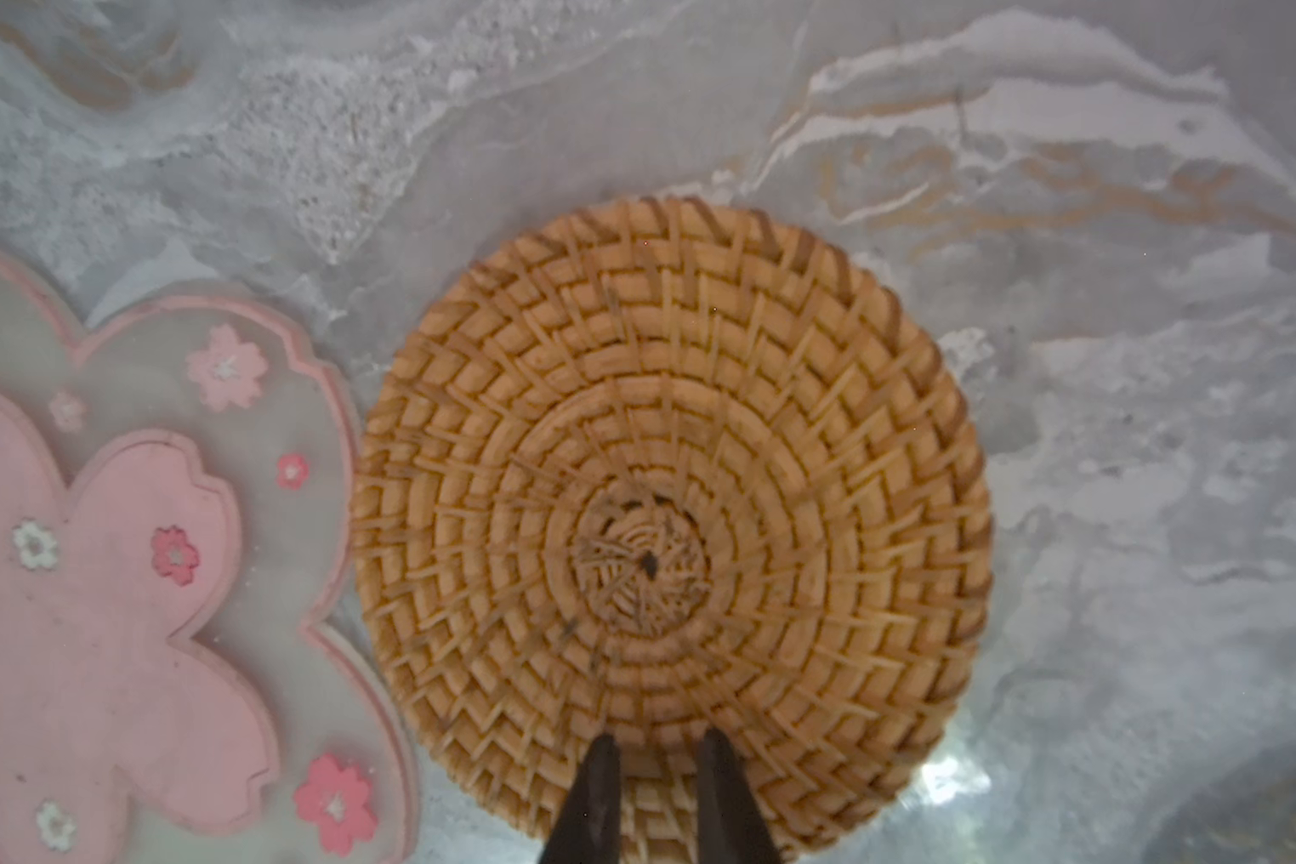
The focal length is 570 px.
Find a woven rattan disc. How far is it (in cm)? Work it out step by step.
Location: (669, 508)
Endpoints: (357, 567), (987, 499)
Size in pixels = √((987 - 357)² + (567 - 499)²) = 634 px
Physical size ≈ 10.5 cm
Distance from the camera = focal length × physical size / size in pixels = 570 × 10.5 / 634 = 9.4 cm
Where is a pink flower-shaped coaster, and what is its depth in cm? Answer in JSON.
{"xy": [114, 707], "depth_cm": 11.8}
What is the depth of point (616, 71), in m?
0.09
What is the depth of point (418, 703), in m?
0.10
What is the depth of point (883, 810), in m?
0.10
